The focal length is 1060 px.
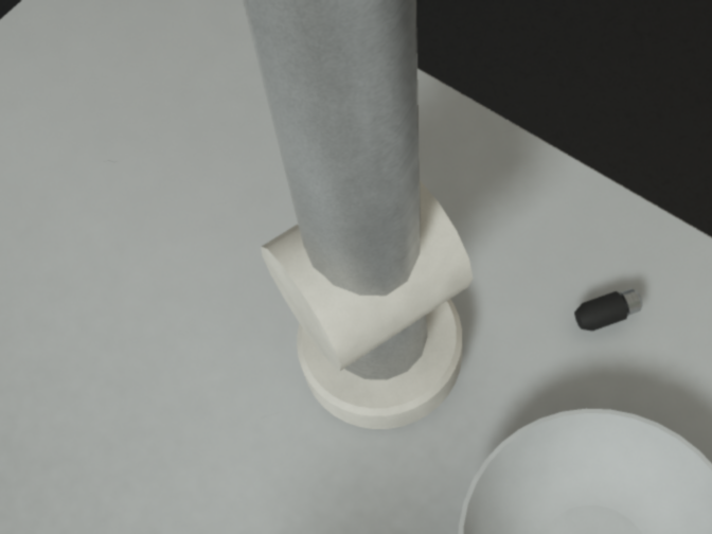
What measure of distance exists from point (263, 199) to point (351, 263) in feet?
0.945

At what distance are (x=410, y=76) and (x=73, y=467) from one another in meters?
0.436

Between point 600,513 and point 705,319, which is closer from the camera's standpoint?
point 600,513

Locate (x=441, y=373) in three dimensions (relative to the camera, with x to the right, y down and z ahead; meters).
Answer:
(0.058, 0.072, 0.715)

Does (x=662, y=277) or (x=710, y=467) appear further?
(x=662, y=277)

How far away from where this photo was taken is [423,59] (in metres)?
1.891

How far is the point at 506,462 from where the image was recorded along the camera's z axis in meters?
0.682

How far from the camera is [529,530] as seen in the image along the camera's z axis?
2.268ft

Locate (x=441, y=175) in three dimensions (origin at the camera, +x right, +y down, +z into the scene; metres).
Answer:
(0.067, -0.072, 0.829)

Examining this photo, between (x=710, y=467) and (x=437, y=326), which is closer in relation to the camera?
(x=710, y=467)

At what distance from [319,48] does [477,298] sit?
414mm

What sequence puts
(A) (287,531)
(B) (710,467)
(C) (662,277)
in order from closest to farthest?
(B) (710,467) → (A) (287,531) → (C) (662,277)

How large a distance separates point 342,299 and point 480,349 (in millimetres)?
195

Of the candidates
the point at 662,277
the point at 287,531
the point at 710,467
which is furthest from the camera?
the point at 662,277

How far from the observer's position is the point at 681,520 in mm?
675

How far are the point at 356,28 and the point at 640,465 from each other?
0.418 meters

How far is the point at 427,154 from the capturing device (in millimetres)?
839

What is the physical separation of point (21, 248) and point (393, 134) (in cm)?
46.8

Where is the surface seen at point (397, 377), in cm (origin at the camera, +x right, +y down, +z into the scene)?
(2.8, 7.5, 71.7)

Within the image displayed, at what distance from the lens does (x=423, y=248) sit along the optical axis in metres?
0.605

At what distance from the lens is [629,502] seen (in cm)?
69.3

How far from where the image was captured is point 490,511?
26.70 inches

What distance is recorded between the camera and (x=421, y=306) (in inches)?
24.48
